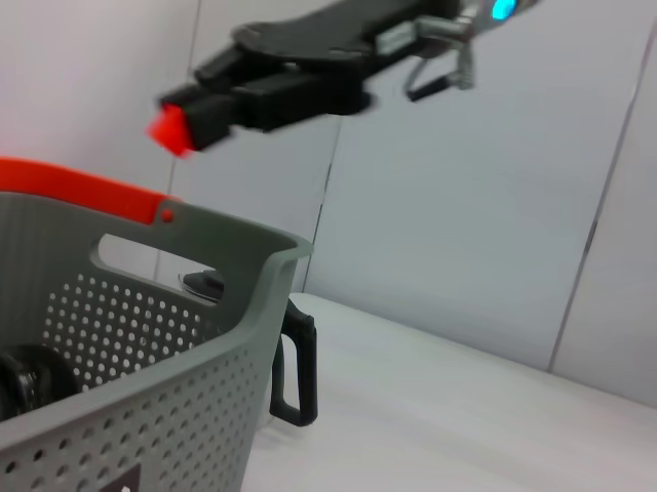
Give me the depth of point (205, 461).
Options: 0.316 metres | 0.479 metres
Answer: 0.316 metres
Could you check which is nearer to the camera, point (77, 303) or point (515, 433)?
Options: point (77, 303) | point (515, 433)
Answer: point (77, 303)
Can you estimate how far point (77, 303) is from point (184, 39)?
Options: 0.292 metres | 0.450 metres | 0.190 metres
Answer: 0.292 metres
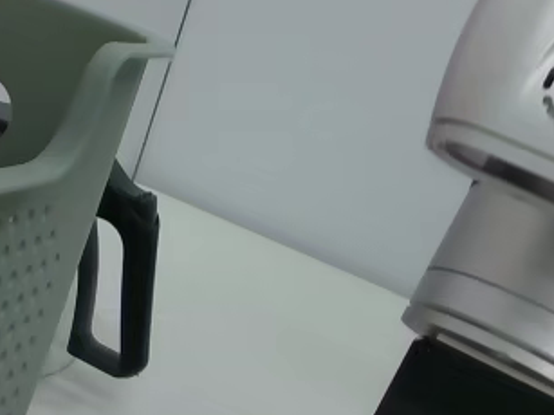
Give me the depth of point (403, 64).
Options: 0.941 metres | 1.994 metres | 1.370 metres
Answer: 0.941 metres
Could you check which is nearer to the camera, point (210, 138) or point (33, 112)?
Options: point (210, 138) | point (33, 112)
Answer: point (33, 112)
Can you estimate how far point (273, 316) is from point (403, 64)?
Options: 0.190 metres | 0.280 metres | 0.129 metres | 0.413 metres
Answer: 0.280 metres
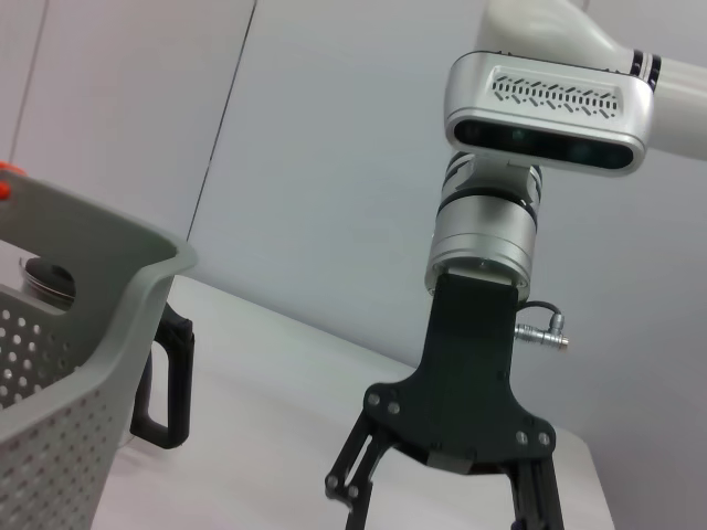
Give me the depth of point (330, 381).
Options: 0.422 metres | 1.342 metres | 2.394 metres | 0.752 metres
Answer: 0.752 metres
Can you estimate how far point (324, 73) is from point (376, 125)?
Options: 0.097 metres | 0.056 metres | 0.168 metres
Answer: 0.097 metres
